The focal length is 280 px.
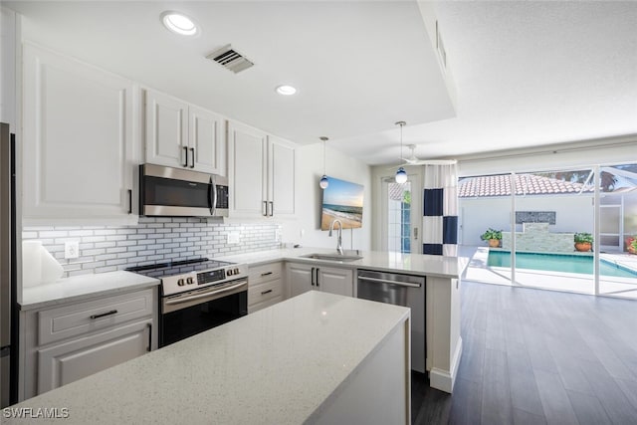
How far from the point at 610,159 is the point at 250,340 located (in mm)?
5882

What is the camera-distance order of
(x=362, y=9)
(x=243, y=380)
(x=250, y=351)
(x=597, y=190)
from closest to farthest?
(x=243, y=380) → (x=250, y=351) → (x=362, y=9) → (x=597, y=190)

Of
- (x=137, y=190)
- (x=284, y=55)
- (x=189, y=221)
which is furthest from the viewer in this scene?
(x=189, y=221)

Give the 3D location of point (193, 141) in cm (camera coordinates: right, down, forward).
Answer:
(-105, -59, 231)

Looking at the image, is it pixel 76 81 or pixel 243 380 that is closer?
pixel 243 380

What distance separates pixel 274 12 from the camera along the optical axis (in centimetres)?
131

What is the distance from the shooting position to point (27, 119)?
57.8 inches

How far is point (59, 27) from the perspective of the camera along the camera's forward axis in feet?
4.66

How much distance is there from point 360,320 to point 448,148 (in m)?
4.52

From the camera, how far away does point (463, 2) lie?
160 cm

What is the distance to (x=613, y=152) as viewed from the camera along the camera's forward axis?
4199mm

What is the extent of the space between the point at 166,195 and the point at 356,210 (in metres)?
3.71

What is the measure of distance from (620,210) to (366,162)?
4.24m

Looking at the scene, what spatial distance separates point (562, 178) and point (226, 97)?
231 inches

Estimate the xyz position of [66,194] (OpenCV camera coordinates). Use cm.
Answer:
(-148, -11, 162)

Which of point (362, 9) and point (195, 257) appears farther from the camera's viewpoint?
point (195, 257)

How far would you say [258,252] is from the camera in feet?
10.7

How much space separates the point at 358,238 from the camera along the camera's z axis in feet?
18.4

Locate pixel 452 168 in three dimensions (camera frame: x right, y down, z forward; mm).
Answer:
(2602, -851, 5352)

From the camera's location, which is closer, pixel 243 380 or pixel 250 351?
pixel 243 380

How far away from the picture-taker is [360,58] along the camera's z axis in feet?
5.40

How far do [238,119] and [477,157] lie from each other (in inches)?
178

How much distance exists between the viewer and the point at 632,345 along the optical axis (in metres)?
2.79
